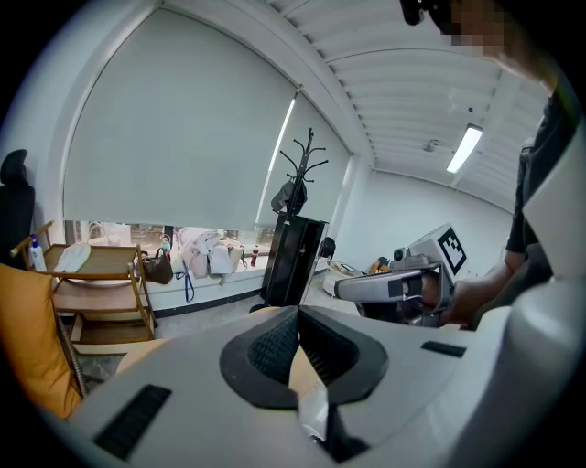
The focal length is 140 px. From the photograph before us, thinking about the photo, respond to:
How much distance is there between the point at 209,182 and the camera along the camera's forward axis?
993 millimetres

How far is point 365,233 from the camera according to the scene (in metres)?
3.210

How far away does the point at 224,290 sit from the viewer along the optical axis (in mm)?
1200

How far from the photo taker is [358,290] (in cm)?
14.2

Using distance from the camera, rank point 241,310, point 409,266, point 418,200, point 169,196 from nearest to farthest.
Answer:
point 409,266 → point 169,196 → point 241,310 → point 418,200

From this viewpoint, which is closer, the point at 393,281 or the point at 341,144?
the point at 393,281

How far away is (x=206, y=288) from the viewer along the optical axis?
1047 millimetres

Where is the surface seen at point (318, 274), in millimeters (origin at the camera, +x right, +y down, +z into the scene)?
(454, 767, 2654)

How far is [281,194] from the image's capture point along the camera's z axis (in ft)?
3.541

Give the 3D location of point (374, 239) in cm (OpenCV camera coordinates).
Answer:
(191.2, 9.5, 309.1)

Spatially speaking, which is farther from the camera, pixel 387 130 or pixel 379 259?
pixel 379 259

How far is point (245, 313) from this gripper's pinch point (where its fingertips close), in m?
1.427

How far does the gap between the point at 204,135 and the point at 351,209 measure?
284.9 centimetres

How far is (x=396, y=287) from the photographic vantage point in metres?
0.131

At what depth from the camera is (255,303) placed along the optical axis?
1.410 m

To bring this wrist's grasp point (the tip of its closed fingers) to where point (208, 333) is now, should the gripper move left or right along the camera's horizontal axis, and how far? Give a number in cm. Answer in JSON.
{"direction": "left", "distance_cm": 5.8}

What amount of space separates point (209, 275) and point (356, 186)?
9.859ft

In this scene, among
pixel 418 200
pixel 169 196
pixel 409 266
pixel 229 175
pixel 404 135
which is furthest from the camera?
pixel 418 200

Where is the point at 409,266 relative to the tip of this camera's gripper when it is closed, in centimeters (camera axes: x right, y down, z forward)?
(15.0, -1.1, 4.7)

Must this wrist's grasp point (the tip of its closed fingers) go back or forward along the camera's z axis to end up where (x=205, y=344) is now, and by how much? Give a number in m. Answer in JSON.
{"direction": "back", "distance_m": 0.055}

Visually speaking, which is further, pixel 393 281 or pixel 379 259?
pixel 379 259

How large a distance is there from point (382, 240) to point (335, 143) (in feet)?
7.797

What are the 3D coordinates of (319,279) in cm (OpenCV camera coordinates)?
(43.9, 79.8, 245.8)

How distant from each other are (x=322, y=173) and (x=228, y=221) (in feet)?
5.236

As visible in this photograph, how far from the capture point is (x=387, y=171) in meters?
2.866

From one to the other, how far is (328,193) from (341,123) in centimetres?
118.2

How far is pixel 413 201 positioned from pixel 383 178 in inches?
36.71
